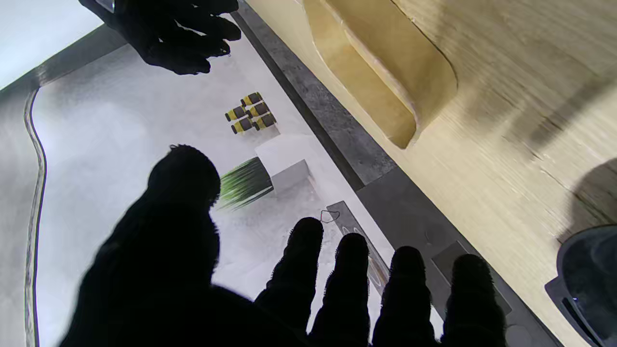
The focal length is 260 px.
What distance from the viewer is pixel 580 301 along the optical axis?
0.16 metres

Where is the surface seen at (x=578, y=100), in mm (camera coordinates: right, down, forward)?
(119, -34, 116)

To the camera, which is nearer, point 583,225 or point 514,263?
point 583,225

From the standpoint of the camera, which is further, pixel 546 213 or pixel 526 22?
pixel 546 213

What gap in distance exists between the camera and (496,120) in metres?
0.17

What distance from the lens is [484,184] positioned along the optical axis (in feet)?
0.72

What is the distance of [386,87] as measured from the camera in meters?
0.27

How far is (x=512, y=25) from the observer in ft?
0.39

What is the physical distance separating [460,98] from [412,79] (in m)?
0.04

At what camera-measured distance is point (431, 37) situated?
16.9 cm

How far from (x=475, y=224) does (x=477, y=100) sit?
16.2 centimetres

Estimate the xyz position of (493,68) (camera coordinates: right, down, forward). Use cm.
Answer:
(9.9, -5.9, 14.3)

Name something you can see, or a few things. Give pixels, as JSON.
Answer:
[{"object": "container", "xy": [381, 68]}]

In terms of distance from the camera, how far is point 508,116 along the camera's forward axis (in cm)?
15.5

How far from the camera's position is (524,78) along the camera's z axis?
131 mm

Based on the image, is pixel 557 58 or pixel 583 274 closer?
pixel 557 58

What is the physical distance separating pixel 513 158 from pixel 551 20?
9.1cm

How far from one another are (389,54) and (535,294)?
0.904 feet
